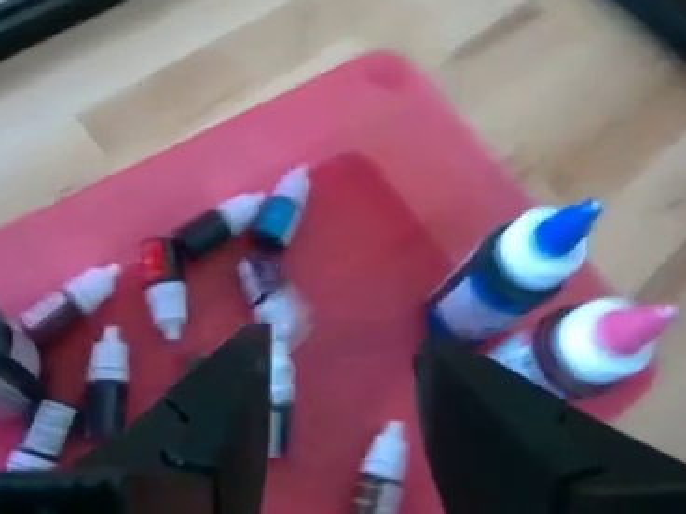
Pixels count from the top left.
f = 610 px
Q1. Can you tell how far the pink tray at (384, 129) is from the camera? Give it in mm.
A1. Around 375 millimeters.

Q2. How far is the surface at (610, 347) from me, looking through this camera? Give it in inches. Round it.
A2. Around 8 inches.

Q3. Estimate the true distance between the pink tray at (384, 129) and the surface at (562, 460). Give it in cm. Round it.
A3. Around 33 centimeters.

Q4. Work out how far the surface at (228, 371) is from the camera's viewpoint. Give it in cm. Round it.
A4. Around 8 centimeters.

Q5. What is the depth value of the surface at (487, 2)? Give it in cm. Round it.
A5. Around 45 centimeters.

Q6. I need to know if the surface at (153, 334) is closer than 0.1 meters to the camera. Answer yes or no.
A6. No.

